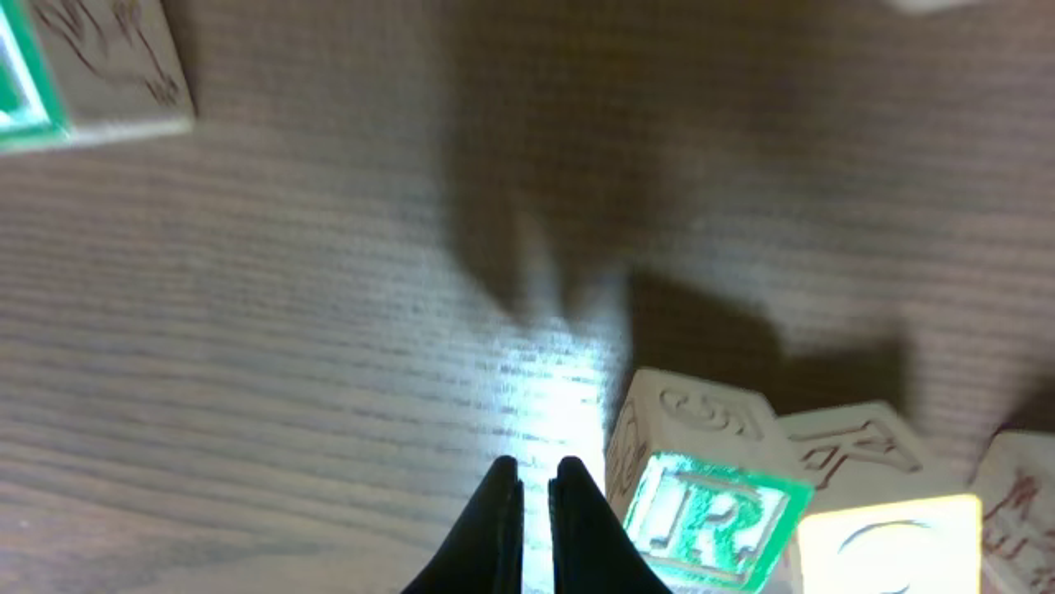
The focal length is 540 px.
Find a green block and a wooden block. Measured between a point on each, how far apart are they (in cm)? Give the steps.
Green block: pixel (712, 517), depth: about 9.6 cm
Wooden block: pixel (887, 528), depth: about 9.4 cm
Gap across the image: about 3.1 cm
Depth gap = 9.6 - 9.4 = 0.2 cm
Total distance = sqrt(gap across the image^2 + depth gap^2) = sqrt(3.1^2 + 0.2^2) = 3.1 cm
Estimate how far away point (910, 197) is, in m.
0.10
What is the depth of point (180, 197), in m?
0.12
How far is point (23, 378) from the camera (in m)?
0.14
